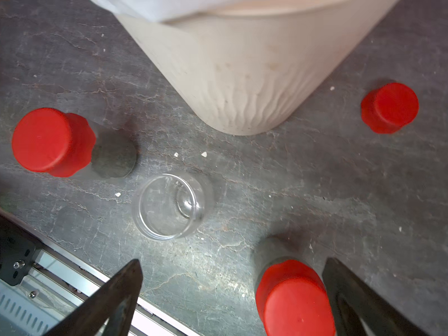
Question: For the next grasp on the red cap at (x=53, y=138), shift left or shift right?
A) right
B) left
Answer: B)

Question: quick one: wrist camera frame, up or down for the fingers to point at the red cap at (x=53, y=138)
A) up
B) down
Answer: A)

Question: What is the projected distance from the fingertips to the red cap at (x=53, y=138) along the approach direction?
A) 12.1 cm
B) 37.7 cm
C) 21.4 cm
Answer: A)

